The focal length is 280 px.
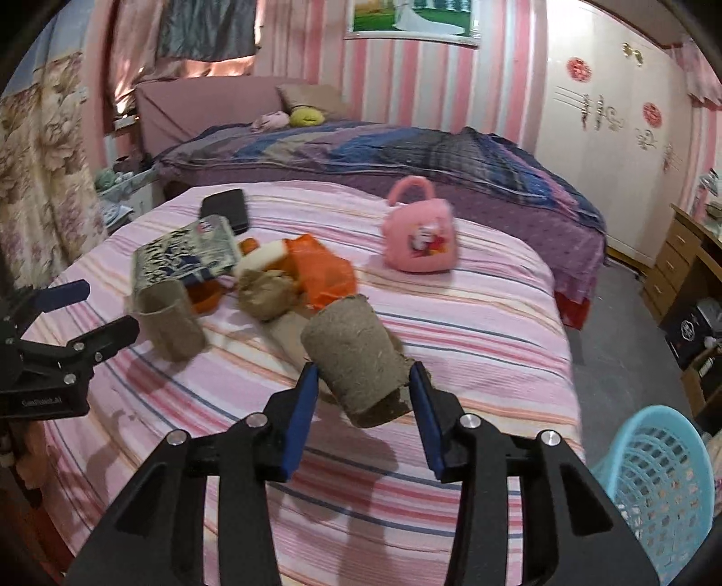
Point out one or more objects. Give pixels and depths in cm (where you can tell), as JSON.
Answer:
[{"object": "orange plastic bag", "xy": [323, 272], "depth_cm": 24.4}, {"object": "light blue basket", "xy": [654, 486]}, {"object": "brown paper cup", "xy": [356, 355], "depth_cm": 11.7}, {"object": "crumpled brown paper wad", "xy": [266, 295], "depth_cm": 21.0}, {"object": "pink toy bag", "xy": [417, 238], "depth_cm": 26.1}]

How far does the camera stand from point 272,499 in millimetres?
118

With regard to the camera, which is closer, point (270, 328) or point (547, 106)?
point (270, 328)

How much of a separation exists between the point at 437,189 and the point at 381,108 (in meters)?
2.210

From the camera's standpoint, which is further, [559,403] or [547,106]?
[547,106]

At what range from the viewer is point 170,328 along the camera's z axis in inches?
6.42

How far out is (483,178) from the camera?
0.740 meters

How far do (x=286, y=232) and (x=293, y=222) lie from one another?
0.025m

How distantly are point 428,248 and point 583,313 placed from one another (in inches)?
32.86

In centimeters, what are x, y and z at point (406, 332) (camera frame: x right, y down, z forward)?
(3.7, 3.0, 22.4)

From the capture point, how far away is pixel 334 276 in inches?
9.59

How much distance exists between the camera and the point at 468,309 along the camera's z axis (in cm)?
24.5

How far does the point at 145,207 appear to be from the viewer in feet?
3.693

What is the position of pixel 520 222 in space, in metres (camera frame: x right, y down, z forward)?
(0.474, -0.220, 0.715)

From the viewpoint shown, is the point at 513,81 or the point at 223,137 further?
the point at 513,81

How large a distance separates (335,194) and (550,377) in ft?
1.297

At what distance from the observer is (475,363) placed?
0.196 meters

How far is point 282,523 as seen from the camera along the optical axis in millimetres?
108
